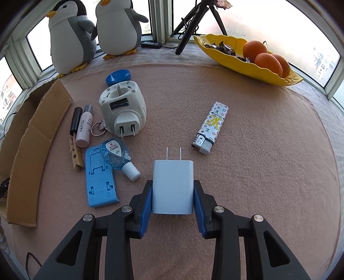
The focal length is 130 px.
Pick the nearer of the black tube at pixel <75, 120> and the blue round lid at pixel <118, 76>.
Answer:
black tube
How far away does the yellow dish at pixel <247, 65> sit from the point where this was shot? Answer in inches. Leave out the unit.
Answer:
6.7
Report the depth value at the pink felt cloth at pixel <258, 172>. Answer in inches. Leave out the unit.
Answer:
5.4
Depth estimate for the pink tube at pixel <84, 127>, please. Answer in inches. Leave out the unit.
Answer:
5.9
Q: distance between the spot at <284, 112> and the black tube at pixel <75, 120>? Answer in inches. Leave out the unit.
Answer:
14.6
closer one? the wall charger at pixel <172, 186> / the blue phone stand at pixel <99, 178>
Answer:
wall charger
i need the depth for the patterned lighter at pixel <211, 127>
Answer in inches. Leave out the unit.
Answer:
6.0
